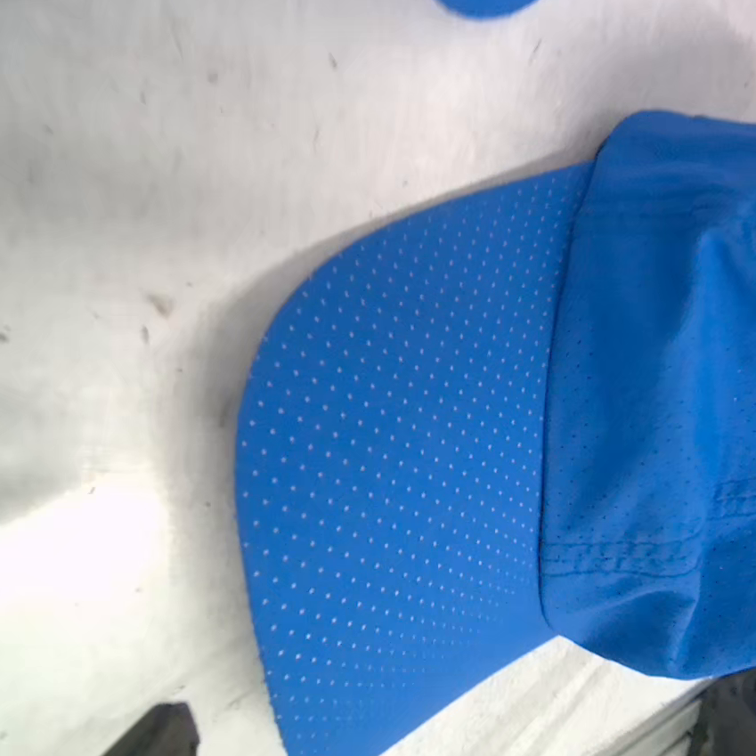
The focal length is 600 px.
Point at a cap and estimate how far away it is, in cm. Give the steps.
Pixel: (623, 404)
Edge pixels: (547, 175), (682, 677)
Apparent span = sqrt((682 - 547)^2 + (677 - 175)^2) = 520 px
True span: about 15.4 cm
Distance from the camera = focal length * true span / apparent span = 600 * 15.4 / 520 = 17.8 cm
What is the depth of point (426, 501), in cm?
16.6
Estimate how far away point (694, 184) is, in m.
0.166
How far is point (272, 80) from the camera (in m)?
0.126
